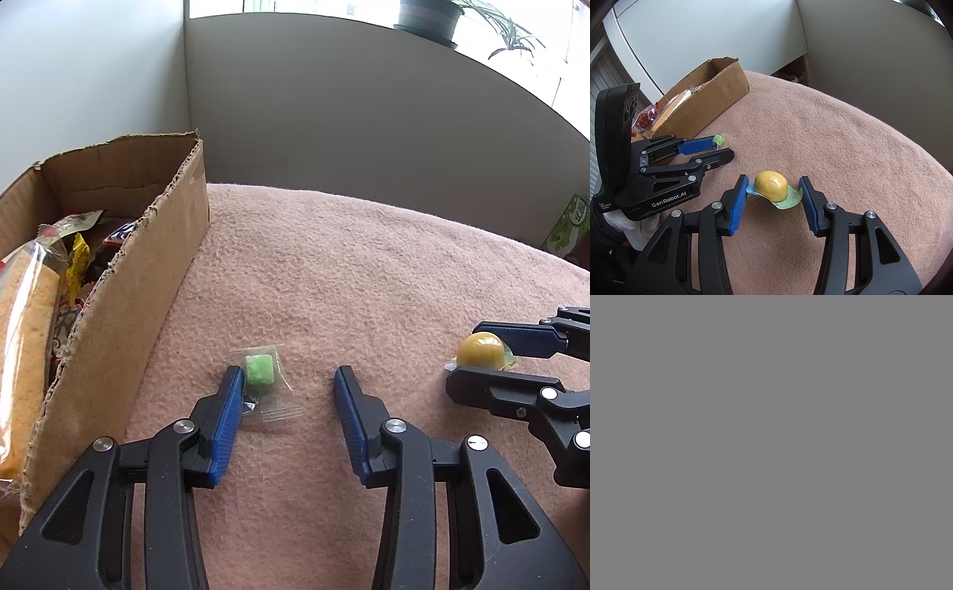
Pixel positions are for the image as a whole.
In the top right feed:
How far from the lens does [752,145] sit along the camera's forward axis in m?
0.161

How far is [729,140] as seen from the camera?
0.175 meters

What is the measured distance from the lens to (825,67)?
549 millimetres

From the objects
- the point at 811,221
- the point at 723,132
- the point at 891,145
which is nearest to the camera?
the point at 811,221

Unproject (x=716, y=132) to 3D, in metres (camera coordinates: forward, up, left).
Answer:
(0.195, 0.017, 0.082)

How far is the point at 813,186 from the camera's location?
0.382ft

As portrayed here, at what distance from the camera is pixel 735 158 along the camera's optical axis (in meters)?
0.157

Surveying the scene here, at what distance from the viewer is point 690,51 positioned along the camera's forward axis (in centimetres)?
26.8

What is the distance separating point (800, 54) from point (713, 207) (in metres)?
0.672

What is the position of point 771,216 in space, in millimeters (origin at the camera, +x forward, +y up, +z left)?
(112, -64, 0)

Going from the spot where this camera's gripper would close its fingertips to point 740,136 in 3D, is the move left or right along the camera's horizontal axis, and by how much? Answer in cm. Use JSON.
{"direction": "left", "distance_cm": 4.1}

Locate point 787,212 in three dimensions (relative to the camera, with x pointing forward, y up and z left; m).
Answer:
(0.110, -0.059, -0.014)

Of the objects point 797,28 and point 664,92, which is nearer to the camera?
point 664,92

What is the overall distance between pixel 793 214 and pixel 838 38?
1.979ft

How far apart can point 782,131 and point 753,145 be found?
0.038 m

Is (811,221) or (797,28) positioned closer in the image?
(811,221)

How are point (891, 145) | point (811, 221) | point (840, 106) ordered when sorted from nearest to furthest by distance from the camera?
point (811, 221), point (891, 145), point (840, 106)

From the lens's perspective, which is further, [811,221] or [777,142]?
[777,142]

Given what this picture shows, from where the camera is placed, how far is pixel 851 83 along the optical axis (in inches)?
19.81

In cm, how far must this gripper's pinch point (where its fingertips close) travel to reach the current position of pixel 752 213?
3.6

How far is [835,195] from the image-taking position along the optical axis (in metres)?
0.106

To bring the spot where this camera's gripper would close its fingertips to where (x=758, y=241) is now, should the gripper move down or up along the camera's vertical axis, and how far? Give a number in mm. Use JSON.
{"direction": "down", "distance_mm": 49}

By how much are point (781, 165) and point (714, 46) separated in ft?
1.287

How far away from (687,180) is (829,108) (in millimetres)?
170

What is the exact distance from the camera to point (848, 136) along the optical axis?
0.132 m

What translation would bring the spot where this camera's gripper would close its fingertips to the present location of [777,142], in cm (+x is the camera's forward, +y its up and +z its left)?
(2.4, 3.8, -0.4)

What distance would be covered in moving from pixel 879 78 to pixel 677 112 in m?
0.626
